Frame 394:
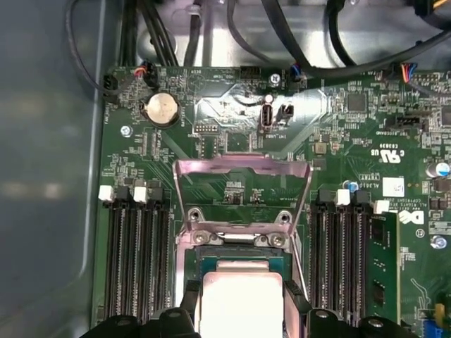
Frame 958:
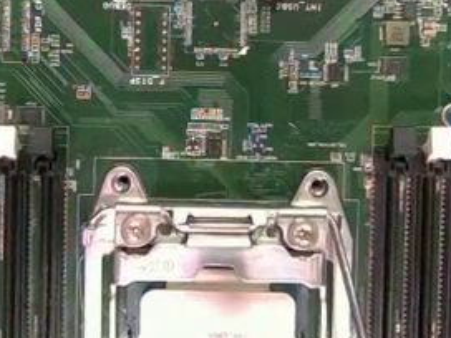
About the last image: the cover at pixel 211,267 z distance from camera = 18.4 centimetres
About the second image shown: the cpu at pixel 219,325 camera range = 18.4 centimetres
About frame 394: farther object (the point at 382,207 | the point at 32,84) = The point at 382,207
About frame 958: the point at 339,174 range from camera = 19.0 centimetres
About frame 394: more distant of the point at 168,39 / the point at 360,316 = The point at 168,39
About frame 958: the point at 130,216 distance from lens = 18.3 centimetres
